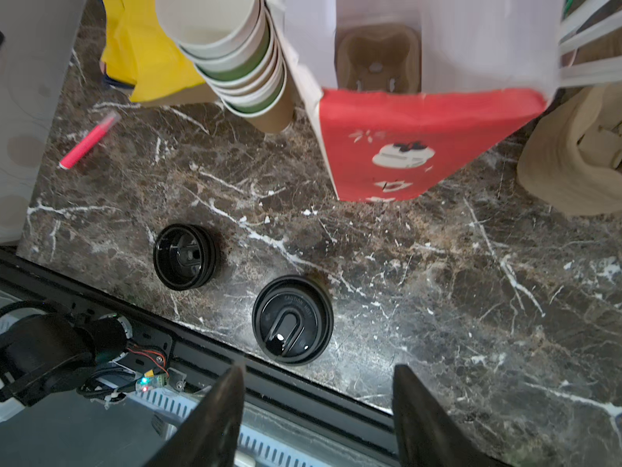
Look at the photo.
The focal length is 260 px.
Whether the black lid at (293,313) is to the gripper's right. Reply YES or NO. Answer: NO
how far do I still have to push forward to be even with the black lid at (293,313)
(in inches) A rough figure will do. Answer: 6 in or so.
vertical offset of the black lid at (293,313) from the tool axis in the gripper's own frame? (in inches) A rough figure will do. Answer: The gripper should go 4 in down.
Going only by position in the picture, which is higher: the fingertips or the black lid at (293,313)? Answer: In the picture, the black lid at (293,313) appears higher than the fingertips.
